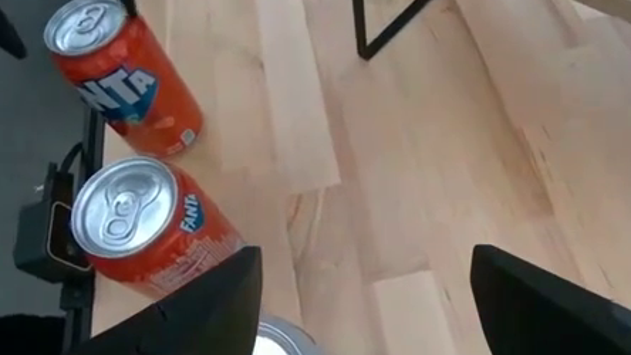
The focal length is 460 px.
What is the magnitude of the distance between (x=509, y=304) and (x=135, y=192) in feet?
0.627

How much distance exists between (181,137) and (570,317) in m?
0.339

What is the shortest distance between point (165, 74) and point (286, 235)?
14.3cm

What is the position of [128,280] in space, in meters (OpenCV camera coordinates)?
(-0.091, 0.050, 0.227)

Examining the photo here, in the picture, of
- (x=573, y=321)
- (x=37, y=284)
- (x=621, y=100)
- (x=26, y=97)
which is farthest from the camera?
(x=26, y=97)

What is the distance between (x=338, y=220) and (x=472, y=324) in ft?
0.372

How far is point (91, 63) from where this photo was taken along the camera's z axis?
0.291 m

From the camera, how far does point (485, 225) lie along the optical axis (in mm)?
316

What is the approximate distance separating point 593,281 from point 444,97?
173mm

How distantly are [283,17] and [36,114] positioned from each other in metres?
1.458

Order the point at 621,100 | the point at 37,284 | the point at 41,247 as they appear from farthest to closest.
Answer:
1. the point at 37,284
2. the point at 621,100
3. the point at 41,247

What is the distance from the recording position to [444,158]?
1.136 feet

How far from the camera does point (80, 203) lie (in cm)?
23.3

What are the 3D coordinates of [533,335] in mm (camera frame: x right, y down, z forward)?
(38, 28, 79)

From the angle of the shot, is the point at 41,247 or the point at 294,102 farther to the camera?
the point at 294,102

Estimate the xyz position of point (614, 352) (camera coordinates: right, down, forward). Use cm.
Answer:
(4.0, 2.4, 6.0)

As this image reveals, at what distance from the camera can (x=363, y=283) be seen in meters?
0.311

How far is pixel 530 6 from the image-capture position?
404mm

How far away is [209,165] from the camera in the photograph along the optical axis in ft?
1.237

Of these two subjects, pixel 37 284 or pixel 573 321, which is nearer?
pixel 573 321

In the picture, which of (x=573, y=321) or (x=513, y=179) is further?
(x=513, y=179)

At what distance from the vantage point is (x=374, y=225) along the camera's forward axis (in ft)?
1.081

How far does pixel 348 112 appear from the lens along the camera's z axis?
0.380 metres
